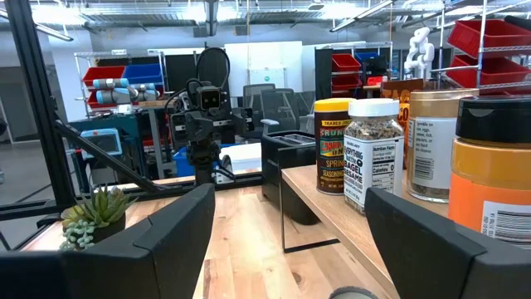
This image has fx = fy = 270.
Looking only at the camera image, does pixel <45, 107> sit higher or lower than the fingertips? Pixel <45, 107> is higher in the camera image.
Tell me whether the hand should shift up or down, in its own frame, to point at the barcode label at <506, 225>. In the gripper's own frame, the vertical direction toward the barcode label at <506, 225> is down.
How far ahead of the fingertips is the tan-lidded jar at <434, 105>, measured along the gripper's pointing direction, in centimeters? Roughly 15.5 cm ahead of the tips.
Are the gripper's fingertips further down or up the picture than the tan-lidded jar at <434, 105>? The gripper's fingertips are further down in the picture.
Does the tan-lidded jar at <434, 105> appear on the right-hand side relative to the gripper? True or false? true
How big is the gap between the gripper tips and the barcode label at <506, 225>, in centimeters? The fingertips are 11.5 cm from the barcode label at <506, 225>.
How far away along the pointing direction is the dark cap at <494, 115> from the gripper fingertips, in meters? 0.033 m ahead.
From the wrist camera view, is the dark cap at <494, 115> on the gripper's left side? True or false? false
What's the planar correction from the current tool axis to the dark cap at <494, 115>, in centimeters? Aligning the claw with the dark cap at <494, 115> in gripper coordinates takes 10.2 cm right and 2.6 cm up.
